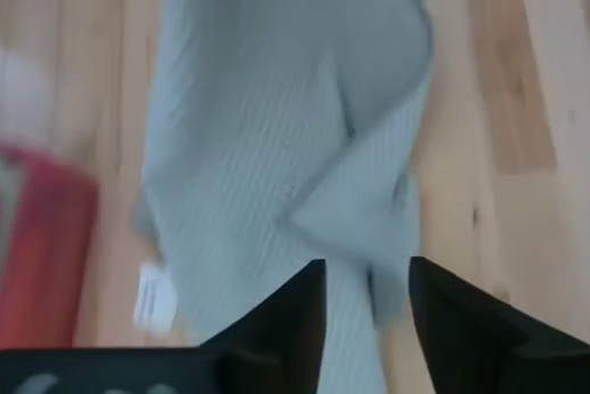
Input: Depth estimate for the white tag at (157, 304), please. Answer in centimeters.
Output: That's 28.6 cm.
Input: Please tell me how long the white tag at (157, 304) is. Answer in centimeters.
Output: Probably 5.1 cm.
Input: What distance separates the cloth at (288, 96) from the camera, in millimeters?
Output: 289 mm.
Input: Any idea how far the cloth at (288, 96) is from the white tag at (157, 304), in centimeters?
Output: They're about 19.1 cm apart.
